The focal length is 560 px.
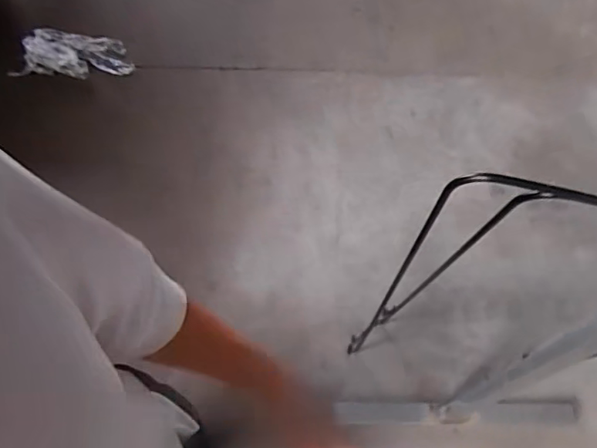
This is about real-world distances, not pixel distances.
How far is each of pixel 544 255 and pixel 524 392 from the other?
41.2 centimetres

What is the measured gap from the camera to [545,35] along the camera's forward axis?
2143mm

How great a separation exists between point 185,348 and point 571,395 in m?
1.313

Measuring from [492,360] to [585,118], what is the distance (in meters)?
0.895

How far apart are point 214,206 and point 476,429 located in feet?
3.081

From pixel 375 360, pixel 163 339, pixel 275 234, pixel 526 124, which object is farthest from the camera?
pixel 526 124

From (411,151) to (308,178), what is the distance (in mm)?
332

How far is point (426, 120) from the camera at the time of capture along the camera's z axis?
1803 millimetres

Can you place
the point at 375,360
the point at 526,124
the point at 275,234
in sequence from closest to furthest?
1. the point at 375,360
2. the point at 275,234
3. the point at 526,124

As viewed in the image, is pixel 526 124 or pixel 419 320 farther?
pixel 526 124

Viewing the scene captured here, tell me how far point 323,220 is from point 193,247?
15.23 inches

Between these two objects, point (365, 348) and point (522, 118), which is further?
point (522, 118)

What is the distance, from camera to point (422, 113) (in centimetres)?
182.6

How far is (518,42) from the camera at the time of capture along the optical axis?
213.7 cm

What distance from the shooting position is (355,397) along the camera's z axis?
1.440 metres

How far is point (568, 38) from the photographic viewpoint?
212.8 cm

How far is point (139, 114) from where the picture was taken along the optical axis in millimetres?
1773

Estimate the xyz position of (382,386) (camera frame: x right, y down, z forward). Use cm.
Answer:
(21.9, 42.3, 144.2)

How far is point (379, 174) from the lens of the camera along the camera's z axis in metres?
1.707

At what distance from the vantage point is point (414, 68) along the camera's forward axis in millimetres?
1980

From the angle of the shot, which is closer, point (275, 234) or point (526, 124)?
point (275, 234)

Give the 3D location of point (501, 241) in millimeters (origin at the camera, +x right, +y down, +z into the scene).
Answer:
(597, 52, 1633)

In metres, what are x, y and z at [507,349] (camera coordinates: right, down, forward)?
(0.565, 0.339, 1.500)
